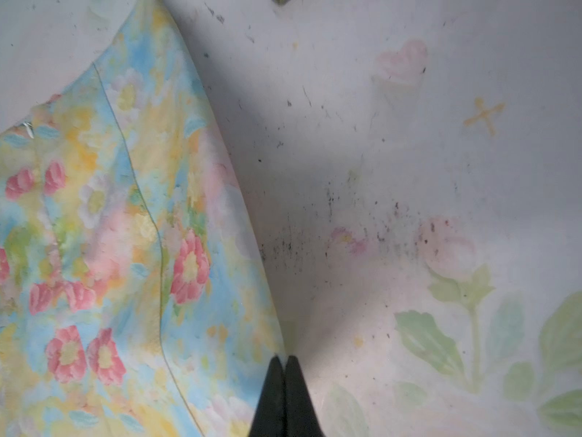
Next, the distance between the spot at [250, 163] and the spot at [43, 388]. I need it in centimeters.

28.0 cm

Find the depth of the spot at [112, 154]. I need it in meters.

0.227 m

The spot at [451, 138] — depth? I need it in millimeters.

185 mm

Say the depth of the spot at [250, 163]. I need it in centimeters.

20.9 cm

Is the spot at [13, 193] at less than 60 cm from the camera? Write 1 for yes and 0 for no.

1

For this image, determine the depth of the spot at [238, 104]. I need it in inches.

8.5 in

